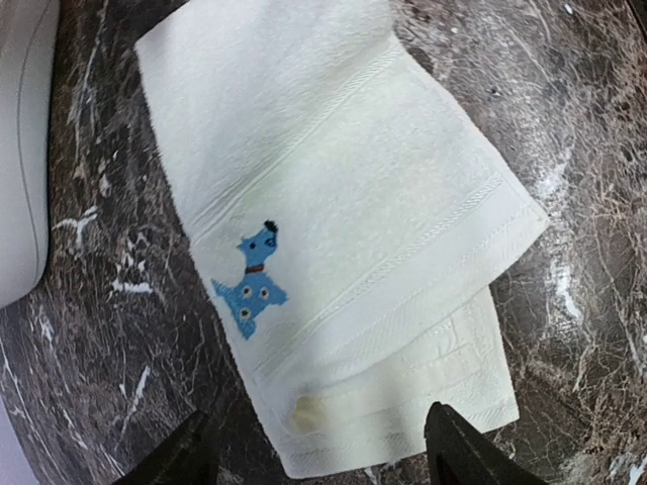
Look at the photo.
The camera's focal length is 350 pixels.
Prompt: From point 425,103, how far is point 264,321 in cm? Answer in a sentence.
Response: The actual distance between point 425,103 and point 264,321 is close to 11.6 centimeters.

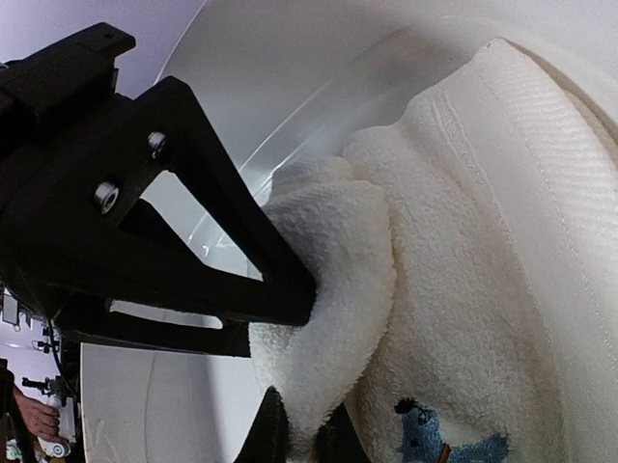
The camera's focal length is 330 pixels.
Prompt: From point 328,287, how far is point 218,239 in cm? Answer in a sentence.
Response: The actual distance between point 328,287 and point 218,239 is close to 14.1 centimeters.

